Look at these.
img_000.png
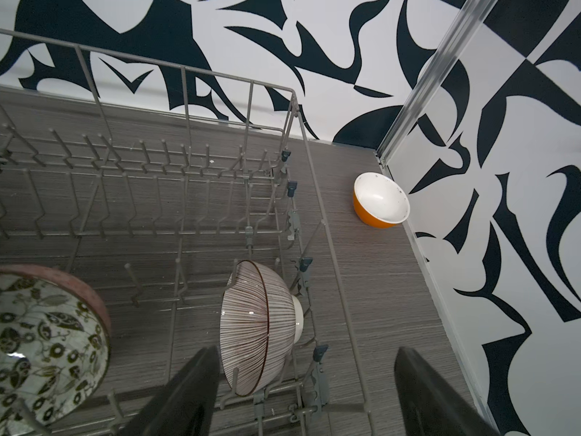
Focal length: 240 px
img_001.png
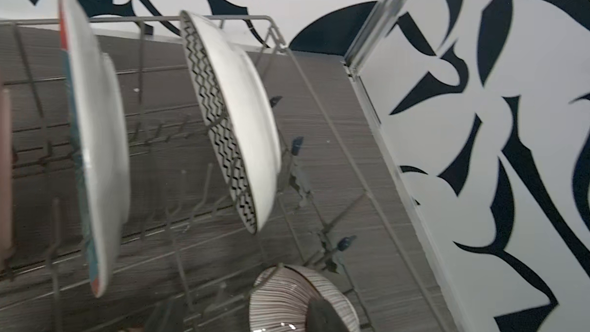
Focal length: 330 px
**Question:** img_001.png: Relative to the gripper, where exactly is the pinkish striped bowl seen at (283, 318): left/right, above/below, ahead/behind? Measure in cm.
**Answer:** Right 2.7cm, down 19.1cm, forward 13.3cm.

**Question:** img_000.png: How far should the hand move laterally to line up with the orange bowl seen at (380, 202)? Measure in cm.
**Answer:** Right 13.7cm.

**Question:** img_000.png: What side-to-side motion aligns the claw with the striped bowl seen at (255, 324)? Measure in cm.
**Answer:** Left 5.8cm.

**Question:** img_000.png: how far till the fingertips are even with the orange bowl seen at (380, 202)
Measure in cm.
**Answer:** 40.7cm.

